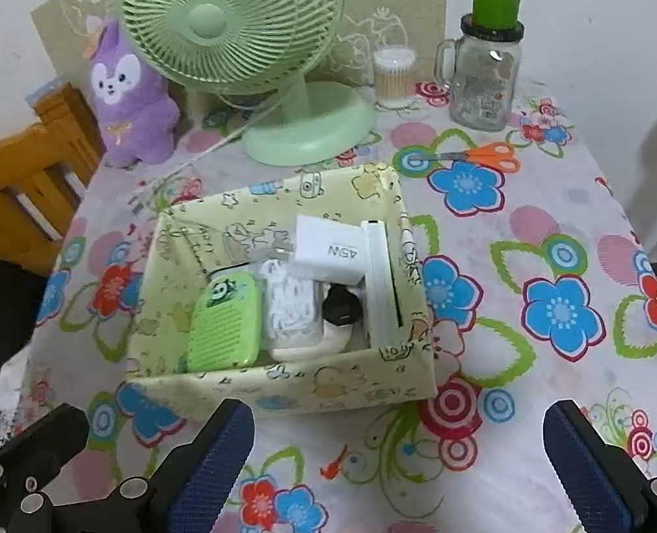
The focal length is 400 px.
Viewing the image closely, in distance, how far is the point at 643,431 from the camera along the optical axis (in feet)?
0.751

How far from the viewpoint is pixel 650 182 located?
672mm

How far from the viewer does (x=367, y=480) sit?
26.1 cm

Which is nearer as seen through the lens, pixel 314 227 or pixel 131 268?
pixel 314 227

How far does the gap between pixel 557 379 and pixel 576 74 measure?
52.1cm

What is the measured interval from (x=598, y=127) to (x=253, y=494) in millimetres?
770

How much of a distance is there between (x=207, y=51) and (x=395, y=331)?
28.7cm

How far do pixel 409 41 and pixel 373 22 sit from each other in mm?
61

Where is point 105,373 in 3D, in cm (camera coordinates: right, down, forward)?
(-23.0, 10.1, 35.1)

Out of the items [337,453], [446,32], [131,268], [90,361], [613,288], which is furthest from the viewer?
[446,32]

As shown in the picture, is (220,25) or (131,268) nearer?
(220,25)

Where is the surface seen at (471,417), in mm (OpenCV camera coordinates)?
(106, 114, 273)

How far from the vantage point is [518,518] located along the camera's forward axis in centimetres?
22.1

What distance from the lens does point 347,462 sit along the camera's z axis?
27.1 centimetres

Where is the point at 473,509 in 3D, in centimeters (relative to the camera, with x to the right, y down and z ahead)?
(9.8, 17.3, 23.3)

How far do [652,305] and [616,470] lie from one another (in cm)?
33.4

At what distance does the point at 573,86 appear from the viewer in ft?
1.731

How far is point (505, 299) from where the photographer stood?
1.058ft

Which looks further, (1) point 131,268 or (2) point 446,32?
(2) point 446,32

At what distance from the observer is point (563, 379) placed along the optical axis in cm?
27.2

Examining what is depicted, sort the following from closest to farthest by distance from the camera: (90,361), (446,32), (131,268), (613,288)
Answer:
1. (613,288)
2. (90,361)
3. (131,268)
4. (446,32)

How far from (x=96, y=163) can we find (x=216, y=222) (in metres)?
0.430

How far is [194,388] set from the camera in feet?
0.749
